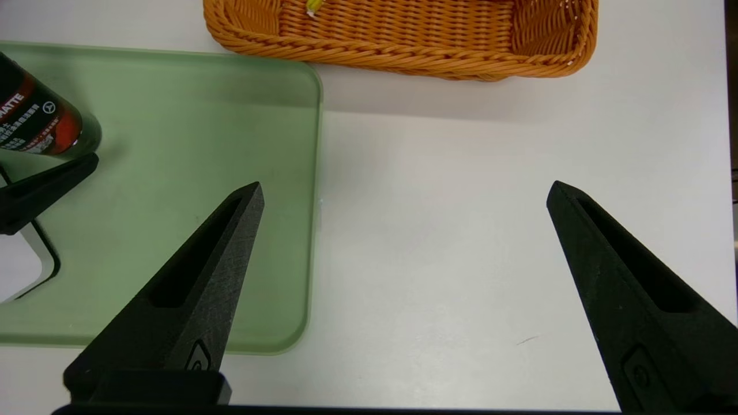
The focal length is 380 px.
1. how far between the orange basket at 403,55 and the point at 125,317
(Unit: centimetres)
25.9 cm
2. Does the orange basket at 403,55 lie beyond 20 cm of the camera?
yes
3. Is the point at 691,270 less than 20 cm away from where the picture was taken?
no
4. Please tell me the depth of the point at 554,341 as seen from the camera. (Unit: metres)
Its depth is about 0.343 m.
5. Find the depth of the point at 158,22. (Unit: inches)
It's about 14.2 in away.
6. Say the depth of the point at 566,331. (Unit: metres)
Roughly 0.345 m from the viewpoint.
